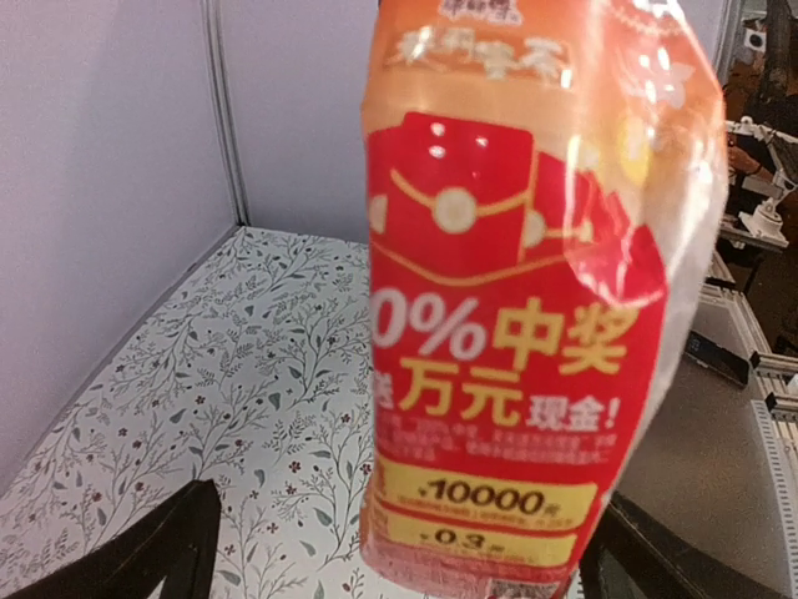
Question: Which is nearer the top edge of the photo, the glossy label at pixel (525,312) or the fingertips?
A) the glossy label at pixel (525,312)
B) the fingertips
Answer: A) the glossy label at pixel (525,312)

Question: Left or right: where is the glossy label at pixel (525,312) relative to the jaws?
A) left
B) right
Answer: B) right

